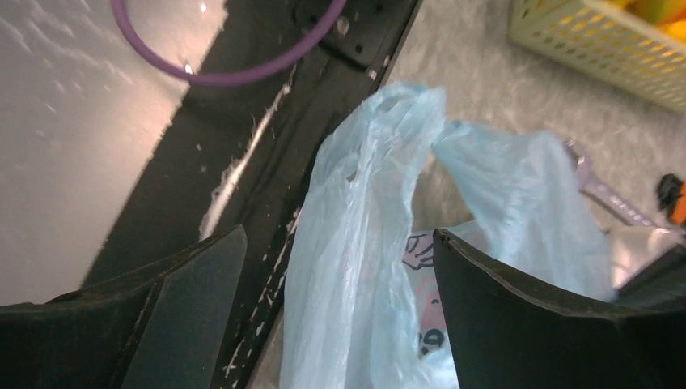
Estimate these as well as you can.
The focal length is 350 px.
If the wrench near (594, 188) slid a bit rightward in the camera's view, would the room between it and the gripper become smaller or larger? Answer: larger
If the yellow basket near (579, 32) were knocked straight sideways toward the closer of the photo's left and right edges, which edge would it head for, left or right? Answer: right
